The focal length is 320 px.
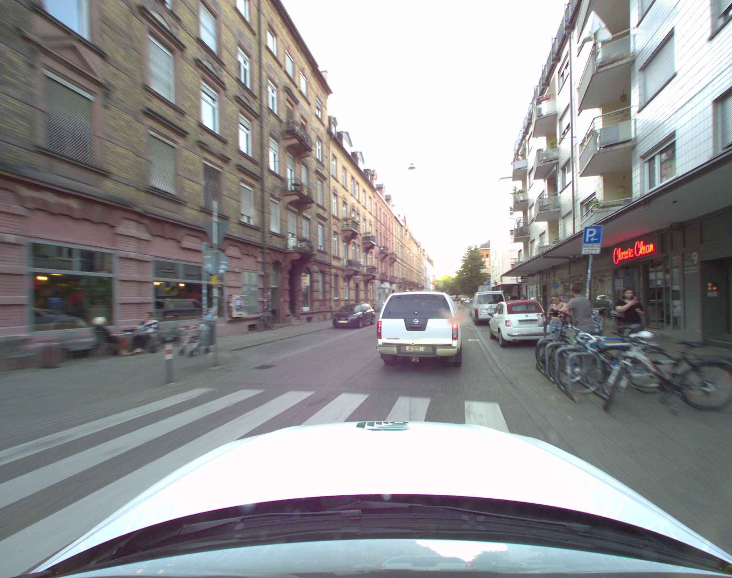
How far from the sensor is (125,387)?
6273mm

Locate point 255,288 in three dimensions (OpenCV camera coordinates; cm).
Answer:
(-571, -1, 1681)

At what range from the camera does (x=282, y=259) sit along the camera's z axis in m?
19.0

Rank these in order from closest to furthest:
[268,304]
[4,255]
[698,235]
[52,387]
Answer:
[52,387]
[4,255]
[698,235]
[268,304]

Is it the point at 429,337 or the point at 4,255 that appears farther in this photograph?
the point at 4,255

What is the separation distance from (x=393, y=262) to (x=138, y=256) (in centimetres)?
4167

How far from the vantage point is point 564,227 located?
17.6 metres

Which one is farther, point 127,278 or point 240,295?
point 240,295

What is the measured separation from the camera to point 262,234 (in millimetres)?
17497

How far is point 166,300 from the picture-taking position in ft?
48.9

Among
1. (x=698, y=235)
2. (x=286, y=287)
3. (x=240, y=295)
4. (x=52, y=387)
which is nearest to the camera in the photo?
(x=52, y=387)

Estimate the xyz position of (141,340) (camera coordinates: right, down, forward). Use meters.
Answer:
(-6.74, 1.56, 9.84)

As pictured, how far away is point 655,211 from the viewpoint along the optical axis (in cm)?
799

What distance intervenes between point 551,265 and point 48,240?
24137 millimetres

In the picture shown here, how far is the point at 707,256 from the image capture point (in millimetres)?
7821

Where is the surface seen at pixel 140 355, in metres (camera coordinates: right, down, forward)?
(-6.47, 1.90, 9.38)

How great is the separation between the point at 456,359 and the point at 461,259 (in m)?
61.7

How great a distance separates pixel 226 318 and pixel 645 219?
15564mm

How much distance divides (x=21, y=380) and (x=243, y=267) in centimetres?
983

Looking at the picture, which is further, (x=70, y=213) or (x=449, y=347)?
(x=70, y=213)

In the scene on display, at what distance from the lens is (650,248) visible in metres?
10.0

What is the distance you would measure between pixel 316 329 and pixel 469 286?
177 feet

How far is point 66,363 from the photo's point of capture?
27.1ft
